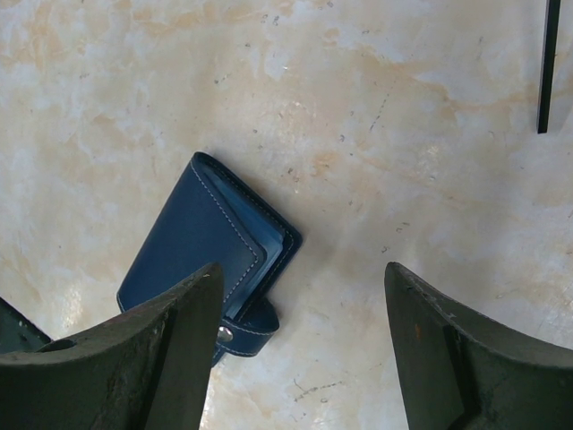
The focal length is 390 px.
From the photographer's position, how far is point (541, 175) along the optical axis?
0.143 meters

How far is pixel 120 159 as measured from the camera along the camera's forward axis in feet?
0.830

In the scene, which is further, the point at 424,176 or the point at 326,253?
the point at 326,253

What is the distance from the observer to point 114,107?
250 millimetres

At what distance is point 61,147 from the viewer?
0.280 meters

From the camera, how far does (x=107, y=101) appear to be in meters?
0.252

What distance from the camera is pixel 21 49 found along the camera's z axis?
0.288 meters

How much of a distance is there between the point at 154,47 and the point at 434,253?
7.54 inches

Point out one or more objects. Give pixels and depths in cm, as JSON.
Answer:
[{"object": "closed card holder", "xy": [204, 237], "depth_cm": 19.4}, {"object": "table", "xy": [435, 180], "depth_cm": 16.2}]

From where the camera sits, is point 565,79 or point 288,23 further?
point 288,23

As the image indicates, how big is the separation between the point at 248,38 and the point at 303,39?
0.103ft

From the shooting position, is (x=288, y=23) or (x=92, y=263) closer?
(x=288, y=23)

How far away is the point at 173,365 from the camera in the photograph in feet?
0.311

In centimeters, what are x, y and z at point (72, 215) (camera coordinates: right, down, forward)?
(-15.0, 0.0, 28.3)

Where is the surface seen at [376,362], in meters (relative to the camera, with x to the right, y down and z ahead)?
(0.044, 0.072, 0.185)

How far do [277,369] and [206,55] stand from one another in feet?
0.575

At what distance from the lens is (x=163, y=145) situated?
0.769ft

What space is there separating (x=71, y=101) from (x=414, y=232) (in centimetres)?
23.9
